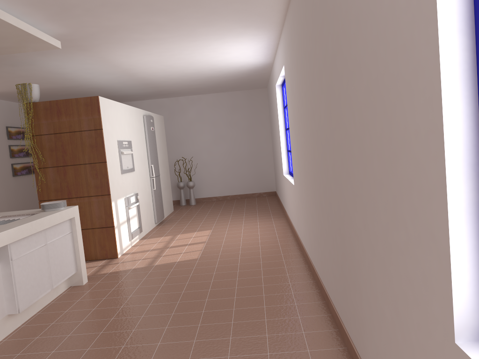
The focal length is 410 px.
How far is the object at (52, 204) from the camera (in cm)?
403.7
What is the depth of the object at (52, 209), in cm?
404.1
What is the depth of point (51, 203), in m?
4.03
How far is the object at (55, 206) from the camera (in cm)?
404.0
